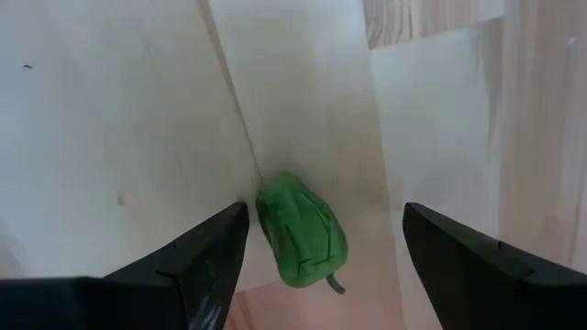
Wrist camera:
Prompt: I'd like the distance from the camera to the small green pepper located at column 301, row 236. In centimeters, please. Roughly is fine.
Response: 9cm.

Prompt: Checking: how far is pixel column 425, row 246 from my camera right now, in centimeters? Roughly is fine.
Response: 9cm.

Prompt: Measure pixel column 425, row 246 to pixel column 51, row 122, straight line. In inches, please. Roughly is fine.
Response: 5in.

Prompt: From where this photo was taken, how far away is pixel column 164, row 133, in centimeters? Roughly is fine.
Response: 9cm.

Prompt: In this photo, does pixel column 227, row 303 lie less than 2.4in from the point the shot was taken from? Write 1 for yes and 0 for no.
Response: 0

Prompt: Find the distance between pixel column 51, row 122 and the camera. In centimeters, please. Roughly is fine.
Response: 9cm.

